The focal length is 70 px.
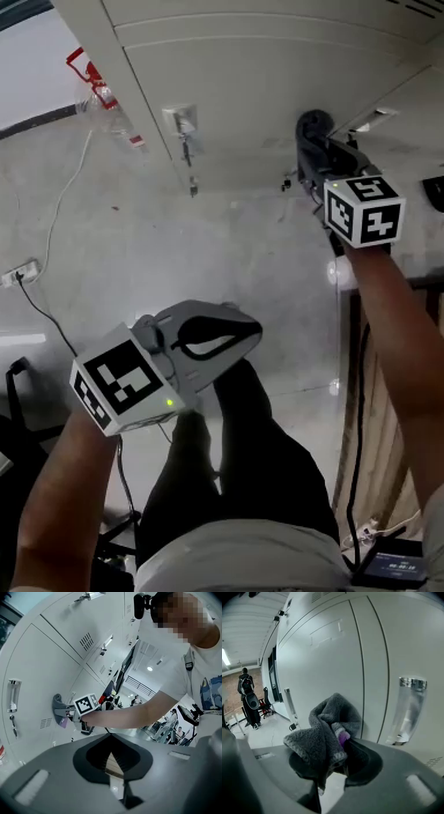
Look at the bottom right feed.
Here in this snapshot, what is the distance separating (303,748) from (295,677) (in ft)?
0.492

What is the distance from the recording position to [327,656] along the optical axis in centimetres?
8.4

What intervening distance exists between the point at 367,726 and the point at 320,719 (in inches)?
2.78

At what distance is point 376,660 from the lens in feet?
0.180

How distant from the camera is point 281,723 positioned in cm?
148.2

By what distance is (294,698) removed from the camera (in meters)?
0.177

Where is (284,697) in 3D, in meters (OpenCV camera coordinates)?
(-0.185, -0.020, 0.218)

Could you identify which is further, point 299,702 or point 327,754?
point 299,702

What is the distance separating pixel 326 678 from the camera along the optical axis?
0.097 metres

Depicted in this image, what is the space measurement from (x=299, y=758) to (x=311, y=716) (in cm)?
5.5

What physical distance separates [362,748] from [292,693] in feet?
0.652

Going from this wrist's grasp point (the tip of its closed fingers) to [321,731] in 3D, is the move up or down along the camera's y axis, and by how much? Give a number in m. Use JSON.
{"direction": "up", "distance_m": 0.021}

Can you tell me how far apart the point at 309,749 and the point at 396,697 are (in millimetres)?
107

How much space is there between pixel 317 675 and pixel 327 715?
0.066 m

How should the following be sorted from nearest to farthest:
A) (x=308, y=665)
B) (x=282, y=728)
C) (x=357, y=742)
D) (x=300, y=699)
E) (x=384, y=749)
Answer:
(x=384, y=749) < (x=357, y=742) < (x=308, y=665) < (x=300, y=699) < (x=282, y=728)

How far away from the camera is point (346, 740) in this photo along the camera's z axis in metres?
0.081

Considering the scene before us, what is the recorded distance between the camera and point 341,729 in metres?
0.078

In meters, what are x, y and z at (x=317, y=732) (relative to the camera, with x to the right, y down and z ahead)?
(-0.016, 0.032, 0.066)

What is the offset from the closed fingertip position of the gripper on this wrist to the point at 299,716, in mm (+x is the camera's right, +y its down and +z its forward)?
(-103, -9, 87)

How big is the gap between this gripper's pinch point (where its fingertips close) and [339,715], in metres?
0.037

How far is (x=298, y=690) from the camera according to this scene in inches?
5.96

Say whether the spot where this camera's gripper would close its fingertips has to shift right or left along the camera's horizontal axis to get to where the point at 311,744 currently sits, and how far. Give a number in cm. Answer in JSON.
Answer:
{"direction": "left", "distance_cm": 2.0}

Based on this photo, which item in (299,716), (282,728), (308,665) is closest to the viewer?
(308,665)

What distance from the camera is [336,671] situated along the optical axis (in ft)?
0.281

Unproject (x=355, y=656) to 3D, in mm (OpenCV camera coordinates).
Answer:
(26, -55, 66)

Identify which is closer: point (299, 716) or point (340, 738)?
point (340, 738)

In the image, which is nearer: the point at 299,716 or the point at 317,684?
the point at 317,684
